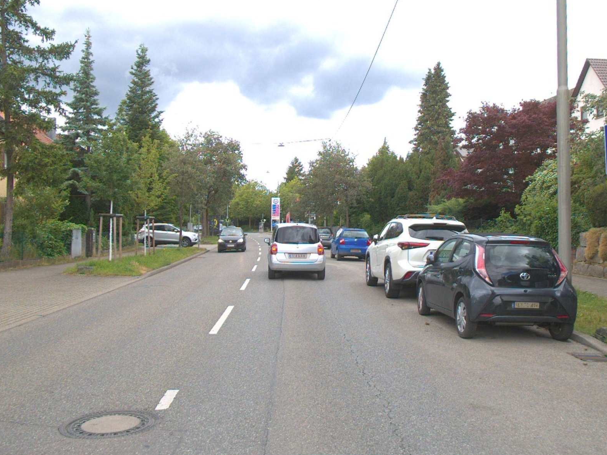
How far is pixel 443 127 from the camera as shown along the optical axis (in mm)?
62162

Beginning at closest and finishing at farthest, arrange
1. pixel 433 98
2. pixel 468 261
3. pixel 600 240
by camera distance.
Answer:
pixel 468 261 < pixel 600 240 < pixel 433 98

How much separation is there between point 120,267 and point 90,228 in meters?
10.8

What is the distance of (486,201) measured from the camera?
3071cm

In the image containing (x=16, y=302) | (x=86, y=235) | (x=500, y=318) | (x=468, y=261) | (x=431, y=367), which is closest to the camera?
(x=431, y=367)

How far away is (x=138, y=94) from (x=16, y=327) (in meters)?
51.8

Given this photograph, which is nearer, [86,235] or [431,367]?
[431,367]

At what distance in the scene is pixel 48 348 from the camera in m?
8.38

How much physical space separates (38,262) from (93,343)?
1501cm

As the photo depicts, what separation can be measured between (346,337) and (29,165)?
49.9ft

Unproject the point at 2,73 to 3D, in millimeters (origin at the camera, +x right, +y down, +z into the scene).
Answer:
(-9436, -4611, 19709)

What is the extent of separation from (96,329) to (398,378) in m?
5.33

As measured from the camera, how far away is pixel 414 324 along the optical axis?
10147 millimetres

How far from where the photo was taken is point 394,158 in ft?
163

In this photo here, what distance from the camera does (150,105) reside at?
59.7 meters

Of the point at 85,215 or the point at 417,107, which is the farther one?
the point at 417,107

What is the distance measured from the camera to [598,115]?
11.6 metres

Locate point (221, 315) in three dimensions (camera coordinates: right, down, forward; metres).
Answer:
(-1.45, 1.48, 10.97)

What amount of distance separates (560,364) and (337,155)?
38.8 meters

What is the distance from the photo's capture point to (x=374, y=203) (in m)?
49.7

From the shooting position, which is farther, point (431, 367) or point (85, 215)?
point (85, 215)

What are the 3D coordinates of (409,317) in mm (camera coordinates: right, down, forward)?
(1866, 1511, 10945)

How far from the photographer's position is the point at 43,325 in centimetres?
1041
